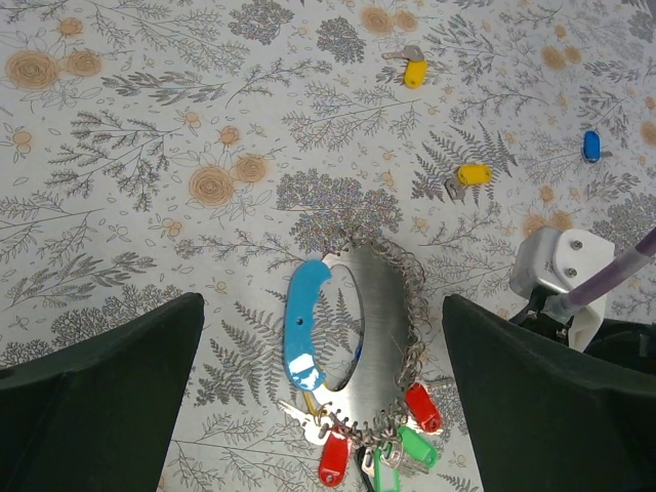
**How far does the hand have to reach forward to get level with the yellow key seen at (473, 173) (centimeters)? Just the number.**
27.0

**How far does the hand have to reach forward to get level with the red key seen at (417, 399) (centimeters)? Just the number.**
4.8

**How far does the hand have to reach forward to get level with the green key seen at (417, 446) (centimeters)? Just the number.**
1.2

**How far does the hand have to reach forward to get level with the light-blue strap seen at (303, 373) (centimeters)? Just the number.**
5.7

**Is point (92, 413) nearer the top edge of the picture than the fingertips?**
no

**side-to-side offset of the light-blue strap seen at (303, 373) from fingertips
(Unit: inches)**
left: 0.7

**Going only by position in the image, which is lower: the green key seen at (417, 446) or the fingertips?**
the green key seen at (417, 446)

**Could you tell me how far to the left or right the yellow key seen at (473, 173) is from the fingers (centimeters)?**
right: 16.4

